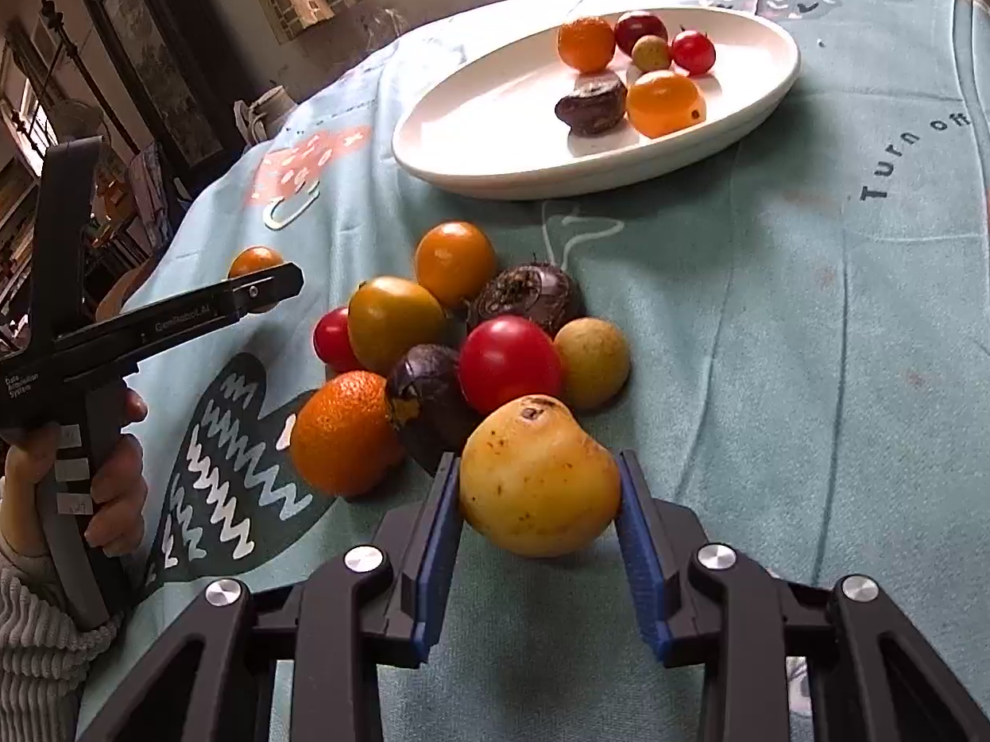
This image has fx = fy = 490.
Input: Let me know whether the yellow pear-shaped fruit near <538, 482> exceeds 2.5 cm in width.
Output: yes
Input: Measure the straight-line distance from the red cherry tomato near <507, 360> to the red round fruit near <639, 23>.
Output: 28.9 cm
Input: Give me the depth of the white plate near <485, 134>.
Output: 30.0 cm
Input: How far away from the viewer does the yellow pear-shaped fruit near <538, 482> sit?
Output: 9.9 cm
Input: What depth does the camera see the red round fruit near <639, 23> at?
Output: 28.8 cm
